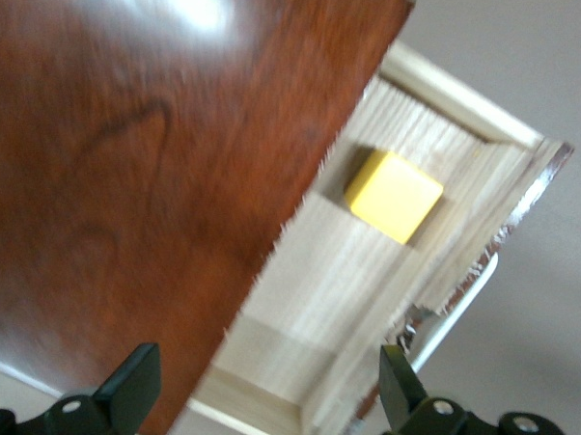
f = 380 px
Tell me how far into the scene the tray near (339, 277) sits, measured from the camera.
(A) 127.8 cm (B) 64.9 cm (C) 33.0 cm
-> (C)
Could you tell me how far apart the tray near (339, 277) and the point at (422, 215) really are?
(A) 15.9 cm (B) 25.6 cm (C) 41.1 cm (D) 9.9 cm
-> (D)
If I drew a straight line from the block near (395, 195) to the point at (449, 80), how long would it be?
(A) 16.3 cm (B) 4.1 cm (C) 2.0 cm (D) 8.1 cm
-> (D)
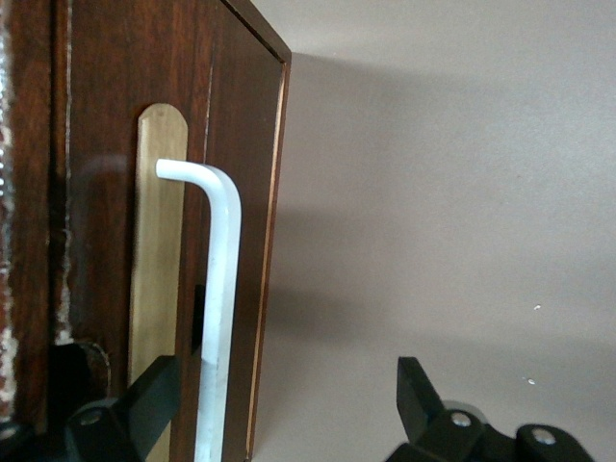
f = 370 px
Tell me how far into the scene the drawer near (144, 192) sits, measured from the camera.
(A) 28.5 cm (B) 13.9 cm
-> (B)
Could you tell me how far apart the point at (407, 76) and the drawer near (144, 192) really are?
(A) 12.0 cm (B) 20.4 cm
-> (B)
If I drew a straight line from the point at (576, 279) to the point at (590, 369), how long would it be?
(A) 6.4 cm (B) 3.1 cm (C) 13.2 cm (D) 27.4 cm
-> (A)
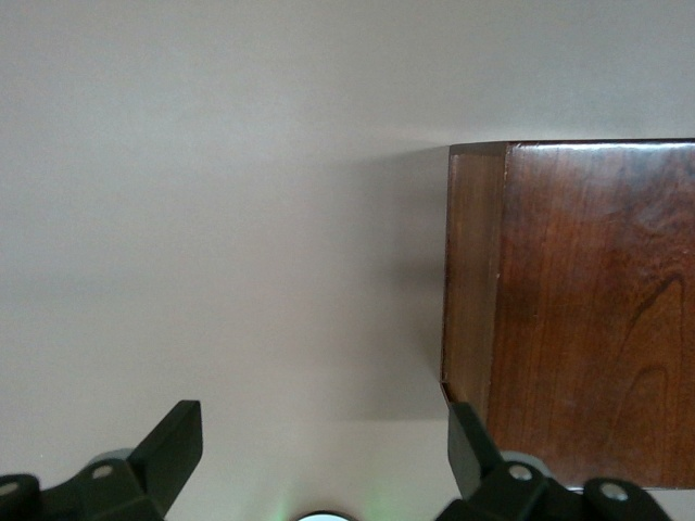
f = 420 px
Tell me how far into the scene the point at (637, 280) sits, measured from the camera.
(A) 17.6 cm (B) 36.8 cm (C) 8.4 cm
-> (B)
Could you tell me how far apart the point at (443, 178) and the box near (575, 315) really are?
(A) 5.4 cm (B) 9.0 cm (C) 25.2 cm (D) 15.1 cm
-> (C)
If I drew a straight line from the point at (306, 423) to the point at (543, 371), how long would it be?
(A) 38.8 cm (B) 78.9 cm
-> (A)
